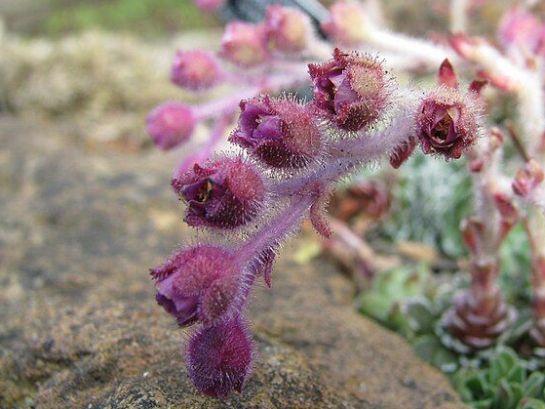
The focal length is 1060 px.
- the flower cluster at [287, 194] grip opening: 2.0 cm.
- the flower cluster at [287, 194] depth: 11.0 cm.
